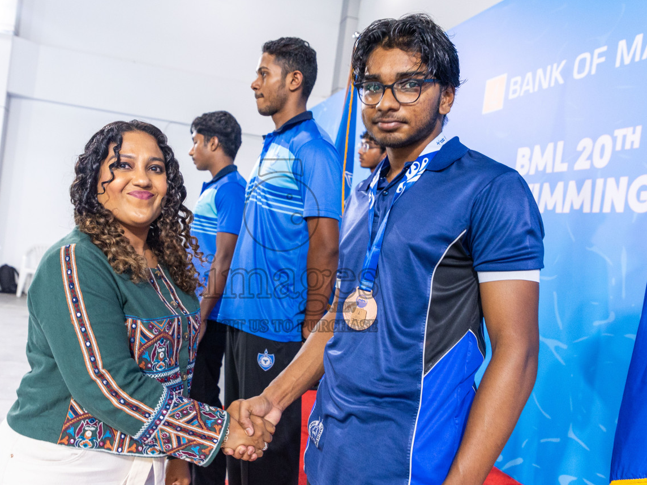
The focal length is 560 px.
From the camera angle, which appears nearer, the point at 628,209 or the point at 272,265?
the point at 272,265

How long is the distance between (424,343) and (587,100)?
224 cm

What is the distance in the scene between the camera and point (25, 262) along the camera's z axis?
332 inches

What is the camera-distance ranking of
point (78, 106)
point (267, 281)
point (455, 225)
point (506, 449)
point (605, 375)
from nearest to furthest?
point (455, 225) → point (267, 281) → point (605, 375) → point (506, 449) → point (78, 106)

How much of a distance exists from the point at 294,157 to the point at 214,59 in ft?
25.4

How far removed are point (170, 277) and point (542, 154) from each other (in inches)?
91.4

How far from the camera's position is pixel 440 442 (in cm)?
102

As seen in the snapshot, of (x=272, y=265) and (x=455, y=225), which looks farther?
(x=272, y=265)

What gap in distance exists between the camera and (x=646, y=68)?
2475mm

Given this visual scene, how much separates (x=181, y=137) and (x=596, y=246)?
7.61 meters

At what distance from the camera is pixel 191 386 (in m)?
2.70

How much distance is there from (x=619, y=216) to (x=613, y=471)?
4.84 ft

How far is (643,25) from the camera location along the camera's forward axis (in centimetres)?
251

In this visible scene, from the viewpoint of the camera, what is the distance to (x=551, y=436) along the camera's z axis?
279 cm

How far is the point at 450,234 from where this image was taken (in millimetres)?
1025

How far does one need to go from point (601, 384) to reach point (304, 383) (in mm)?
1659

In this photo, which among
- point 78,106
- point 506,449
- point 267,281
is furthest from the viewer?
point 78,106

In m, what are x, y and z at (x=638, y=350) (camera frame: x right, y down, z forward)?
(0.75, 0.26, 1.39)

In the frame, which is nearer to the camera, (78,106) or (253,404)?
(253,404)

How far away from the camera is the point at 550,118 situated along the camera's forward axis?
303cm

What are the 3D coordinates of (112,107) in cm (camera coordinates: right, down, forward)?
(-335, -214, 875)

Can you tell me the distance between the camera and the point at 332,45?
9575 millimetres

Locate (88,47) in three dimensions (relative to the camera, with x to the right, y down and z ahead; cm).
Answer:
(-370, -305, 864)
